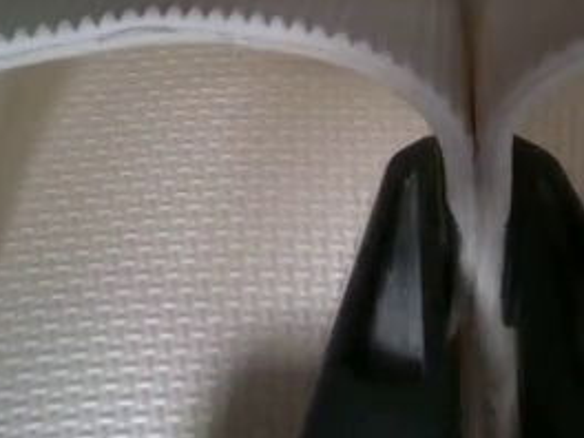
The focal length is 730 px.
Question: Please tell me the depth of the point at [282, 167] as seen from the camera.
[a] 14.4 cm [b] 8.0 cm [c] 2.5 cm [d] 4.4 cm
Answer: [a]

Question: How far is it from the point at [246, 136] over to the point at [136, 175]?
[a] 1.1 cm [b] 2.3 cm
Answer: [b]

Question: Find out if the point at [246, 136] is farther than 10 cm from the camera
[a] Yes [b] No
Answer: [a]

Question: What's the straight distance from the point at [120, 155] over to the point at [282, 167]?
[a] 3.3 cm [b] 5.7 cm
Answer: [a]

